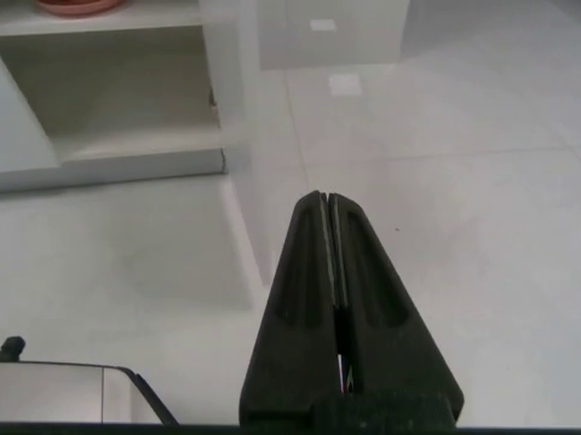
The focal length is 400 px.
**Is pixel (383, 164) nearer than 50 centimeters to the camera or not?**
no

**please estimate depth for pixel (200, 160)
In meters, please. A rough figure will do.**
1.00 meters

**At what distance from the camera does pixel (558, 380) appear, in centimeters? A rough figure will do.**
71 centimeters

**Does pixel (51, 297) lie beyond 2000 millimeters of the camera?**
no

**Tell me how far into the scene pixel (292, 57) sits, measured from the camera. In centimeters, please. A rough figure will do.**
138 centimeters

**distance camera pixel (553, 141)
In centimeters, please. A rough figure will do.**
114 centimeters

